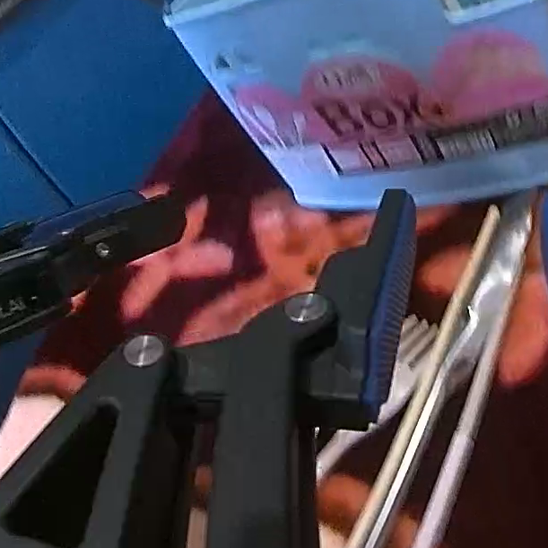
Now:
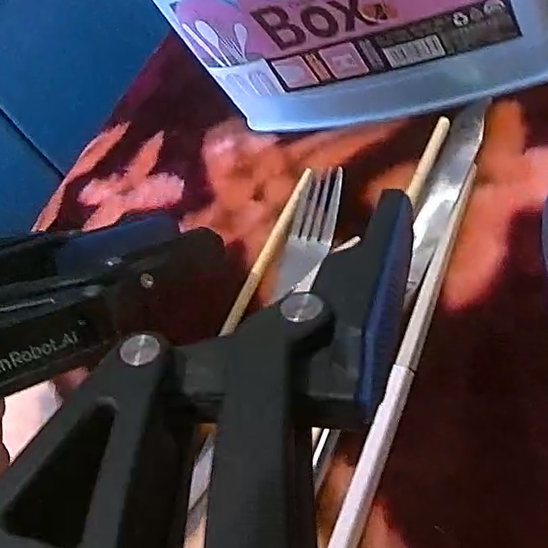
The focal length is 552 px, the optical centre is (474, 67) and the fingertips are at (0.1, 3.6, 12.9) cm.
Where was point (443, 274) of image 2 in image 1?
[497, 354]
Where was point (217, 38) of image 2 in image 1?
[274, 122]
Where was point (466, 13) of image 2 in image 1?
[518, 113]
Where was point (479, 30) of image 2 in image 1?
[528, 128]
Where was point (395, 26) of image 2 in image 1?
[451, 123]
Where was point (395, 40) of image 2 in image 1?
[450, 135]
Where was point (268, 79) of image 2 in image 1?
[323, 162]
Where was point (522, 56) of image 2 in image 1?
out of view
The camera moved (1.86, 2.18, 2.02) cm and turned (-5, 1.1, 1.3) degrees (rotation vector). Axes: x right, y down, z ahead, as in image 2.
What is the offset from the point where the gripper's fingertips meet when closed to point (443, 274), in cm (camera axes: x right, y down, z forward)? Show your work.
In image 1: (497, 354)
Lens distortion: too large to triangulate
Depth ≈ 18.6 cm
Right of the camera ≈ -1.1 cm
Down from the camera ≈ 7.4 cm
From the fingertips = (right, down, depth) - fingertips = (-1.1, 7.4, 18.6) - (0.1, 3.6, 12.9) = (-1.2, 3.8, 5.7) cm
Between the fingers? no
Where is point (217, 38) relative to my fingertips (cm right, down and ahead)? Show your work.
In image 1: (274, 122)
Lens distortion: too large to triangulate
Depth ≈ 25.0 cm
Right of the camera ≈ -12.6 cm
Down from the camera ≈ -1.4 cm
From the fingertips = (right, down, depth) - fingertips = (-12.6, -1.4, 25.0) - (0.1, 3.6, 12.9) = (-12.7, -5.0, 12.1) cm
Between the fingers? no
